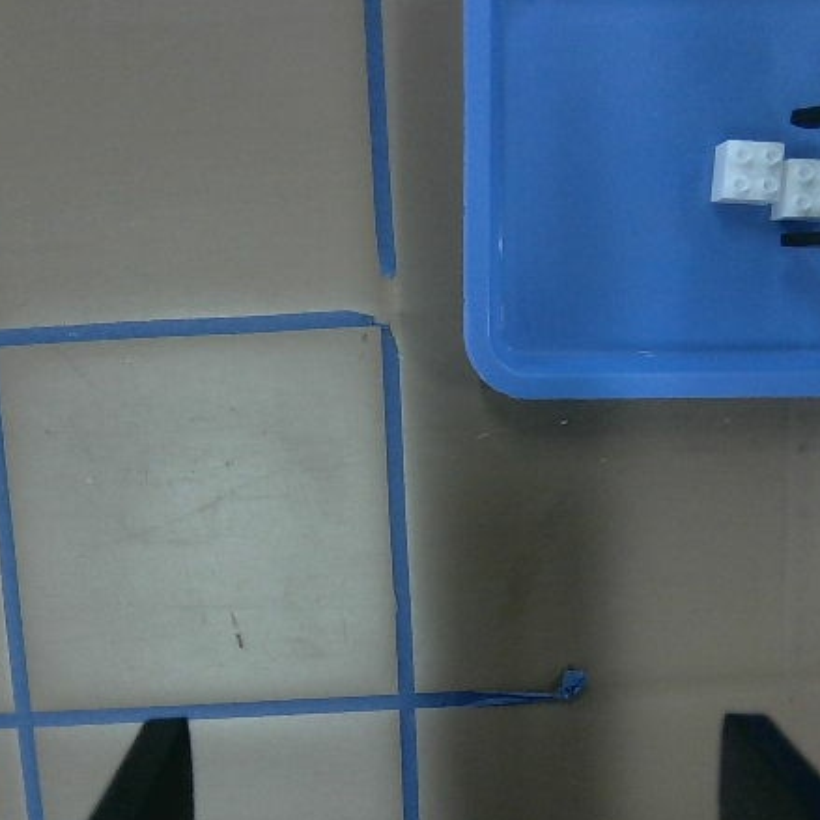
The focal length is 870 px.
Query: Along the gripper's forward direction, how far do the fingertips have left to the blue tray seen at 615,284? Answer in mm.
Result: That'd be 364 millimeters.
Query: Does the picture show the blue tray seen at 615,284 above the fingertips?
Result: Yes.
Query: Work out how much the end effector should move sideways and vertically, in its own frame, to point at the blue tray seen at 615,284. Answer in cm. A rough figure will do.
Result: It's 12 centimeters right and 9 centimeters up in the gripper's frame.
